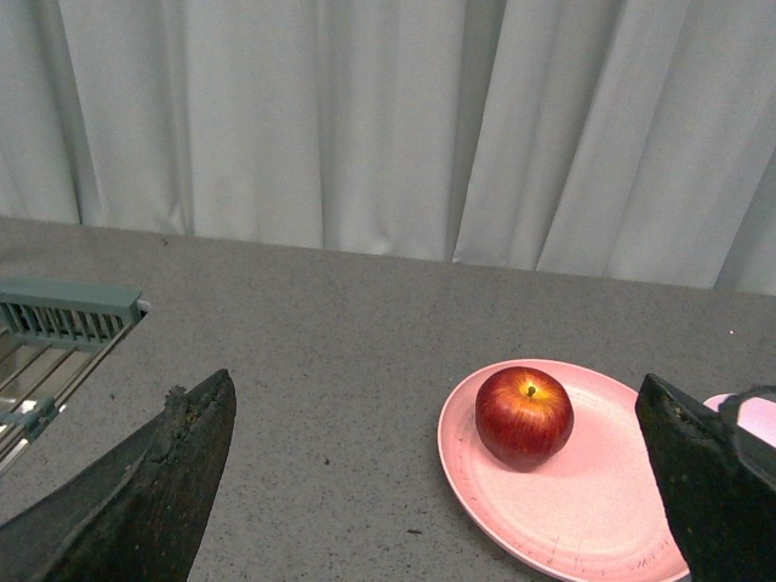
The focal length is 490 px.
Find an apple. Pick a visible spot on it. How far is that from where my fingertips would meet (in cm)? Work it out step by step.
Where the fingertips would meet: at (435, 387), depth ≈ 10.2 cm
Apple: at (524, 412), depth ≈ 38.3 cm
Ahead = object depth - fingertip depth = 38.3 - 10.2 = 28.1 cm
Right of the fingertips ≈ 9.9 cm
Down from the fingertips ≈ 7.1 cm
Straight-line distance = √(ahead² + right² + down²) = √(28.1² + 9.9² + 7.1²) = 30.6 cm
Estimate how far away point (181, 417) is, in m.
0.08
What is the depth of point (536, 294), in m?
0.68
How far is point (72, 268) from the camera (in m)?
0.68
